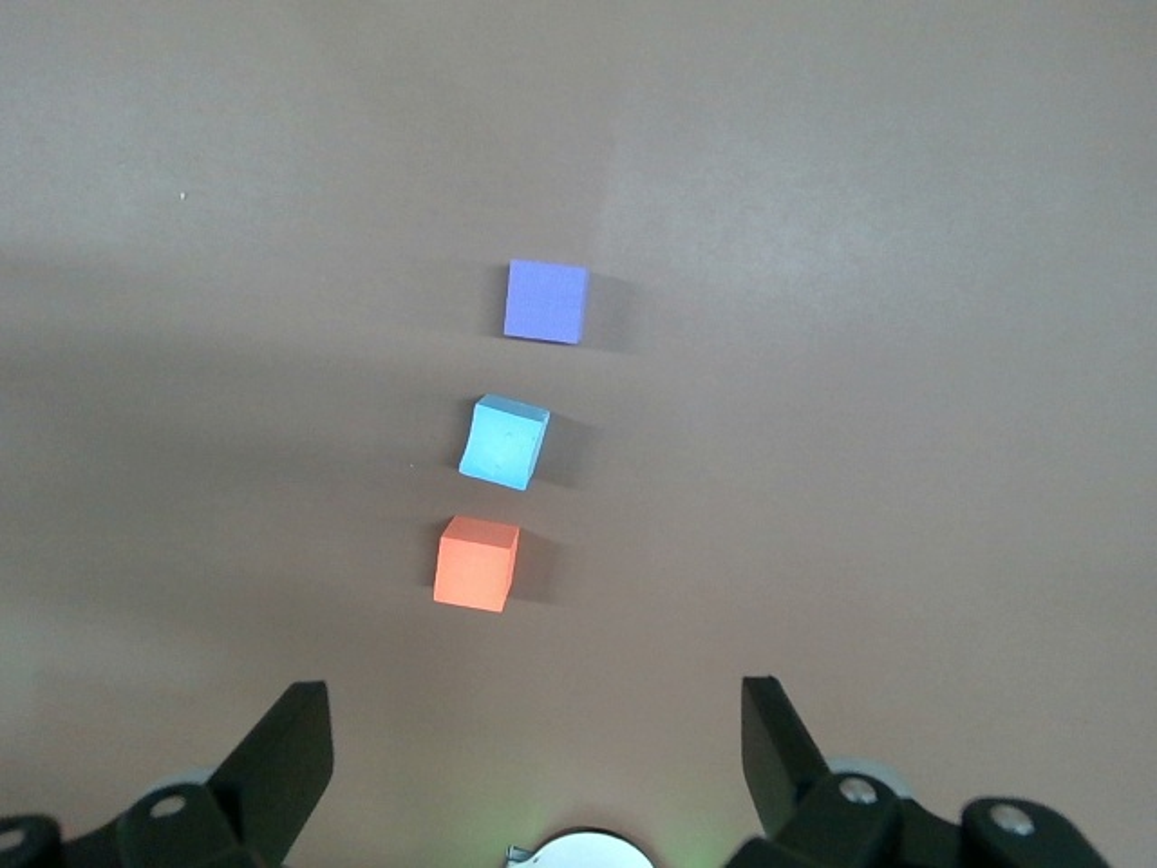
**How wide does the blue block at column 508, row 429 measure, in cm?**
6.1 cm.

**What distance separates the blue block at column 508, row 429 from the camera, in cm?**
58.7 cm.

